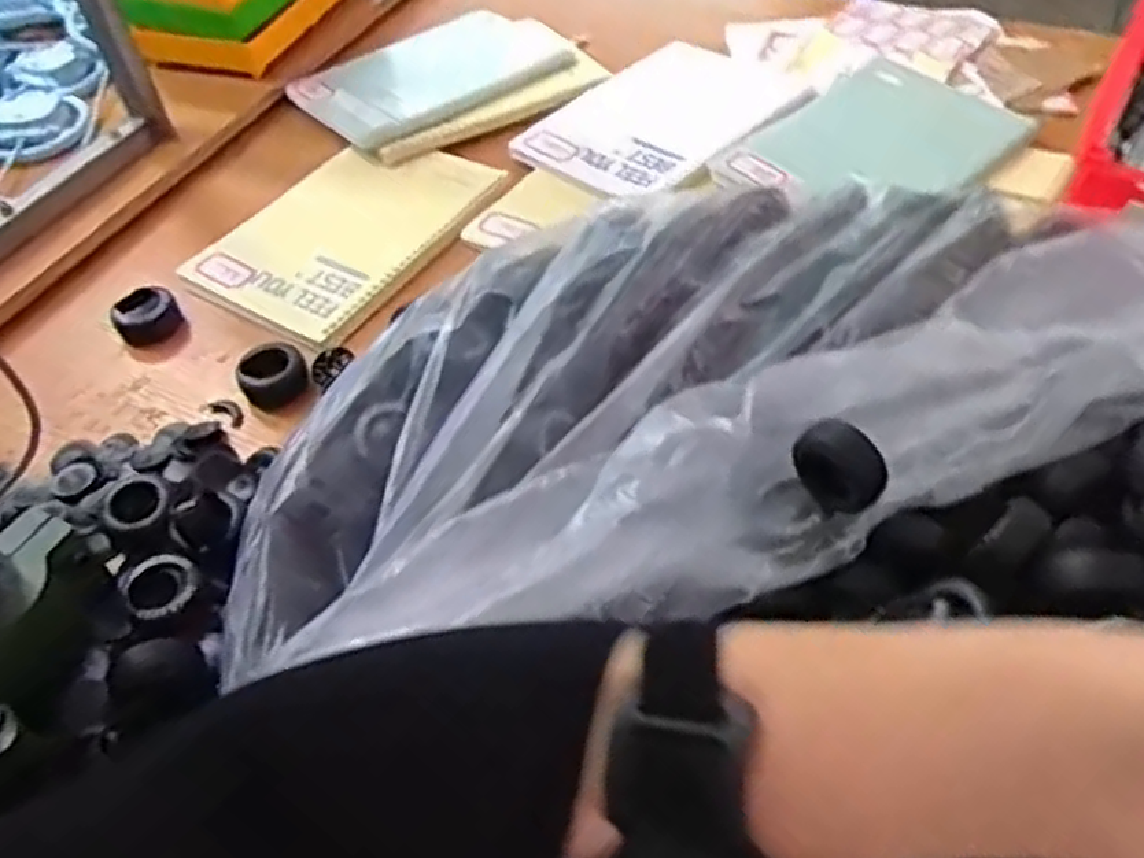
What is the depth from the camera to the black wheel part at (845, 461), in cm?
47.5
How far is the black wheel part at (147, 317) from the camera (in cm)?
74.7
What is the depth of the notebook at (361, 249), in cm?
80.2
